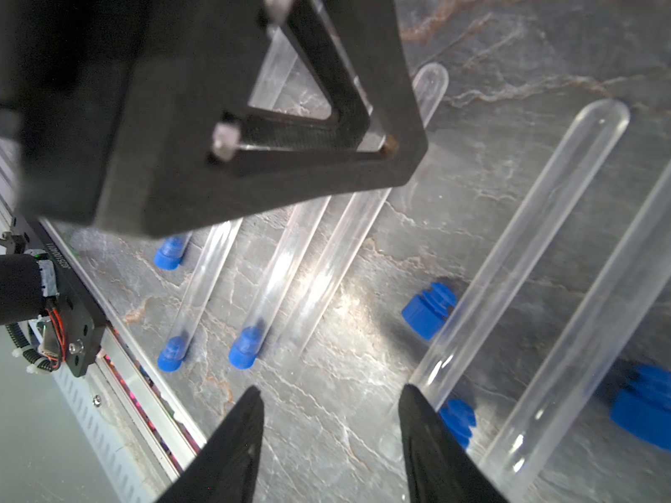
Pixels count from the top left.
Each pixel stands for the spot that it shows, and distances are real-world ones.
* **pixel (58, 359) to pixel (438, 186) straight line:** 0.374 m
* **blue stopper position in the image:** (456, 418)
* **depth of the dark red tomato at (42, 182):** can't see any dark red tomato
